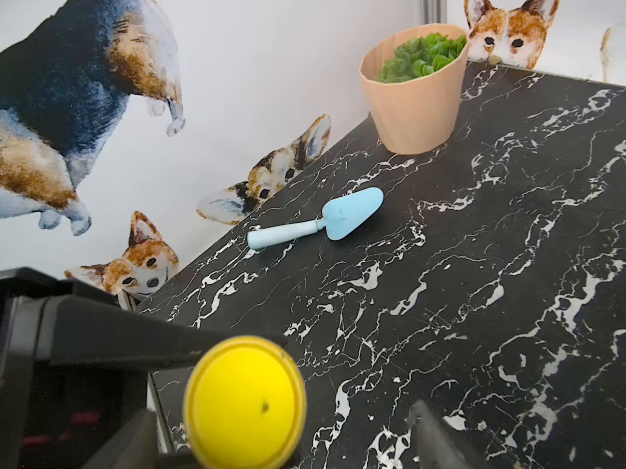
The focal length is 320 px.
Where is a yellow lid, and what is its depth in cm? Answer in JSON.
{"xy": [245, 404], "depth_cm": 8.7}
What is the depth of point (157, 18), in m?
0.39
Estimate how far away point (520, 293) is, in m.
0.32
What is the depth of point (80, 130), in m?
0.41
